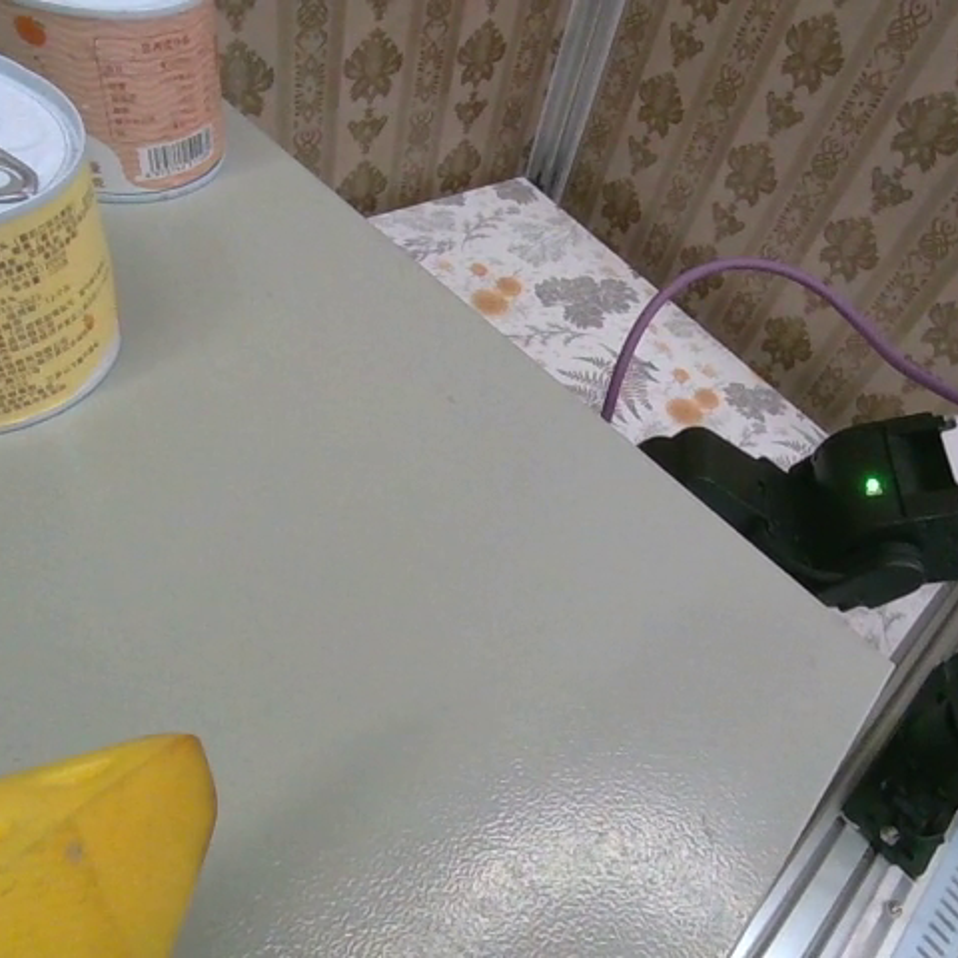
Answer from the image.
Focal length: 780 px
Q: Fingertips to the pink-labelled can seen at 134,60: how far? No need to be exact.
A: 25 centimetres
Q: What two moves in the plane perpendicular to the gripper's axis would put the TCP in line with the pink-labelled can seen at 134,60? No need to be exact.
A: left 14 centimetres / up 8 centimetres
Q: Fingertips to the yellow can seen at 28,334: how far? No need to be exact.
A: 18 centimetres
